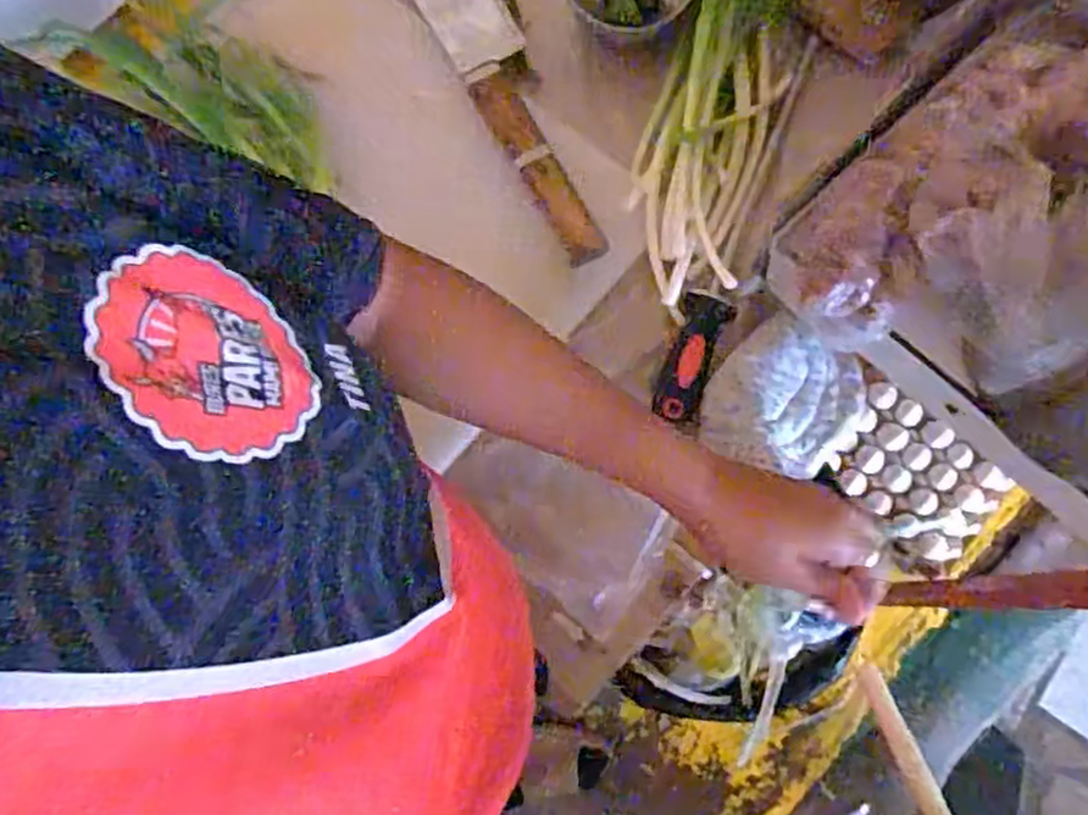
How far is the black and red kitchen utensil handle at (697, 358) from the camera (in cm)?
65.0
